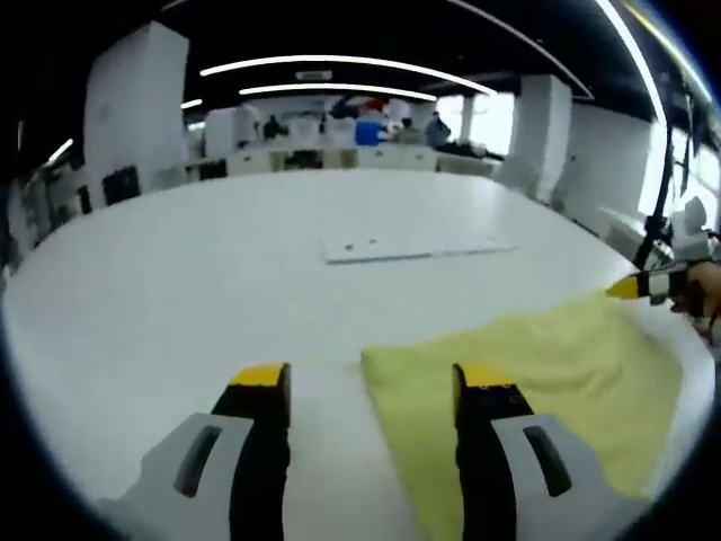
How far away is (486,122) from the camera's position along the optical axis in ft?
13.681

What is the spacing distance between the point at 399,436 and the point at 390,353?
2.47 inches

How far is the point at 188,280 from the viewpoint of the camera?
21.7 cm

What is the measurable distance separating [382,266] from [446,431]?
0.186 m

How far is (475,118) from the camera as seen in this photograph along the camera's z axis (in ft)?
14.473

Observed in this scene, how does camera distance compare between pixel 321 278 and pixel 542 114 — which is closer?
pixel 321 278

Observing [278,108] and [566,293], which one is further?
[278,108]

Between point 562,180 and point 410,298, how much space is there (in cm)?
447.1

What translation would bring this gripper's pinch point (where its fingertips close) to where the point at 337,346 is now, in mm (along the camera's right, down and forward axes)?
(-21, 9, 44)

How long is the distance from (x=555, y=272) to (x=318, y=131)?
6.874 ft

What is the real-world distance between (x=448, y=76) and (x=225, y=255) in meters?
5.733

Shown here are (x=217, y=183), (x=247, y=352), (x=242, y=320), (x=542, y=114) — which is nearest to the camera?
(x=247, y=352)

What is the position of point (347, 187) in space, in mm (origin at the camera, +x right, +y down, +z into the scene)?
(-54, -191, 567)

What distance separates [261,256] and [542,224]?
1.952ft

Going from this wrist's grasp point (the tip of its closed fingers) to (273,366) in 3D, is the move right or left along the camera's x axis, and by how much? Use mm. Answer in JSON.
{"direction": "left", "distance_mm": 41}

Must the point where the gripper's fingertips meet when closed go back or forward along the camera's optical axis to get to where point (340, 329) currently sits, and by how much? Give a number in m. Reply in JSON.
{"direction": "forward", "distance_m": 0.059}

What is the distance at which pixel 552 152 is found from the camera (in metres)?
2.781

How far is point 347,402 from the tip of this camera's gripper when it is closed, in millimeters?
36

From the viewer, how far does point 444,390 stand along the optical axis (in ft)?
0.446

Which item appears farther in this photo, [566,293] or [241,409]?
[566,293]

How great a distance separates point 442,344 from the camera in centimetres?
17.2

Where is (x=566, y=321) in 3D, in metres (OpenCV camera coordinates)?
(0.209, 0.060, 0.186)

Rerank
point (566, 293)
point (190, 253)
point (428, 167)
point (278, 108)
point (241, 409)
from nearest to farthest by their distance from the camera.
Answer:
point (241, 409)
point (566, 293)
point (190, 253)
point (428, 167)
point (278, 108)

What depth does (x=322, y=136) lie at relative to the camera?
6.414ft

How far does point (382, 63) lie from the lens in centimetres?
354.9

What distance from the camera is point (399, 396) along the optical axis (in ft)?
0.437

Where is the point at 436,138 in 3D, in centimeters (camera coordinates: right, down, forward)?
(128.1, -243.9, 401.2)
